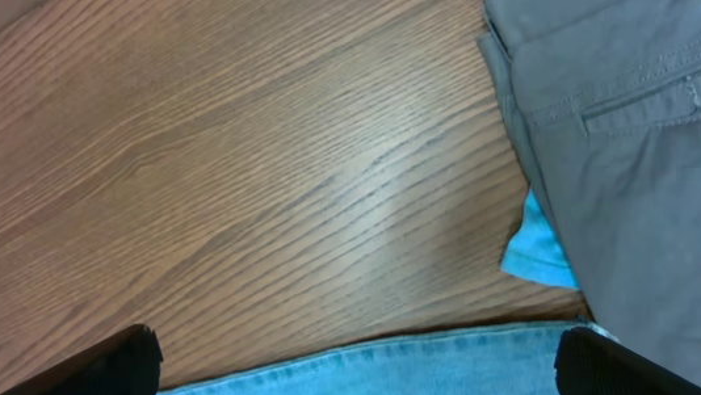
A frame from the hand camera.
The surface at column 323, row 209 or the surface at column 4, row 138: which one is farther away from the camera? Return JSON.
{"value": "surface at column 4, row 138"}
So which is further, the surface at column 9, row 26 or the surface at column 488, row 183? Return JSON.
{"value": "surface at column 9, row 26"}
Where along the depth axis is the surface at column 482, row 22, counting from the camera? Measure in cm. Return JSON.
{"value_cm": 31.0}
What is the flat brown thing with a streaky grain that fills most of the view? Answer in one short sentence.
It is a wooden surface, such as a tabletop.
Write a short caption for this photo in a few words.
Folded clothing on a wooden surface
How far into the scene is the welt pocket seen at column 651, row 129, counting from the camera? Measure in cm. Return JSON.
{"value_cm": 26.6}
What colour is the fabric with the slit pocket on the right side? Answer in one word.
Grey
